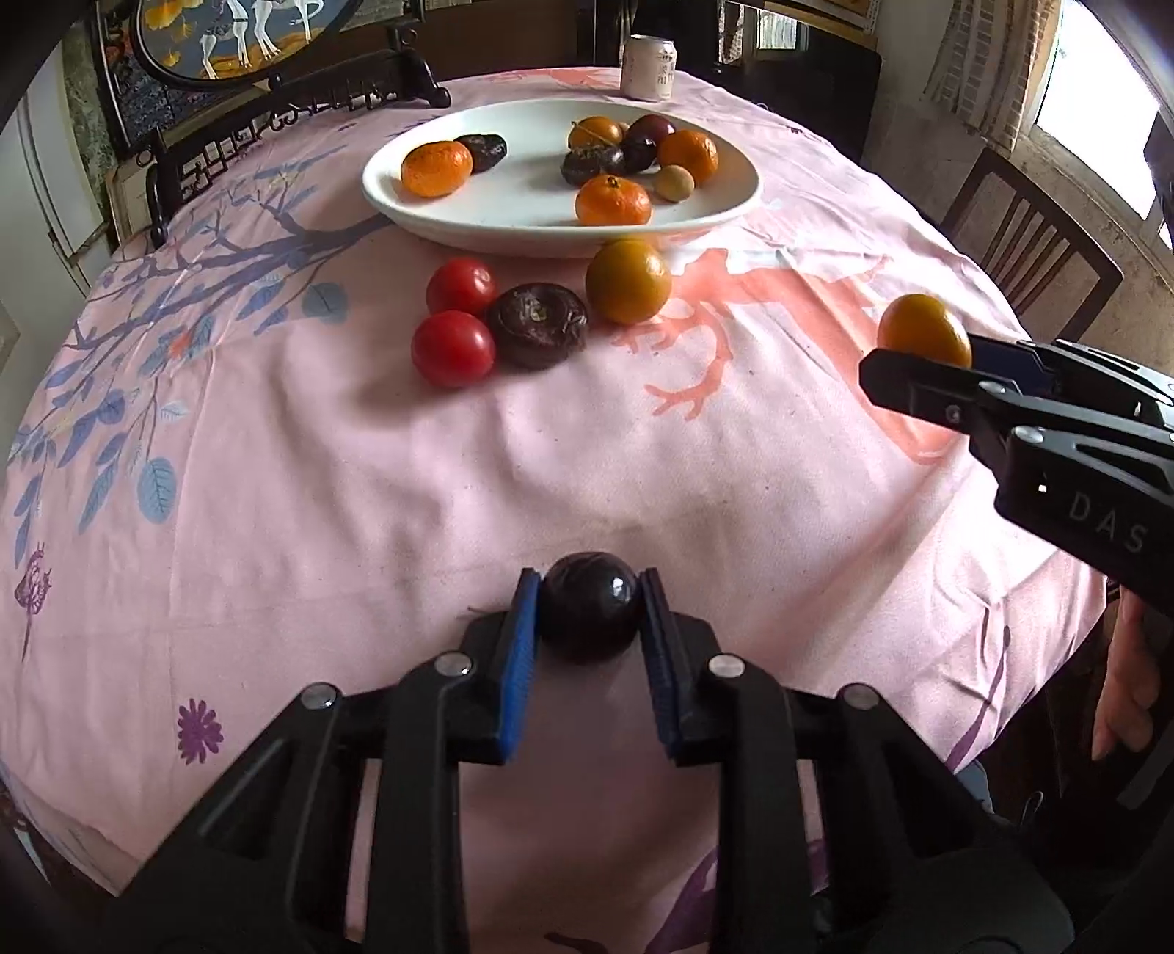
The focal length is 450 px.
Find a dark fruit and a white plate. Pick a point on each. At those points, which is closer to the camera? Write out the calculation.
Dark fruit: at (588, 597), depth ≈ 10.9 cm
White plate: at (519, 207), depth ≈ 23.3 cm
Compare the depths: 10.9 < 23.3
Closer: dark fruit
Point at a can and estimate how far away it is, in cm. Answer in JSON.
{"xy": [654, 81], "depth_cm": 38.8}
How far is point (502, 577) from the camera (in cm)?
13.2
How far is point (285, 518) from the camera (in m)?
0.137
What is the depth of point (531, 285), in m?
0.175
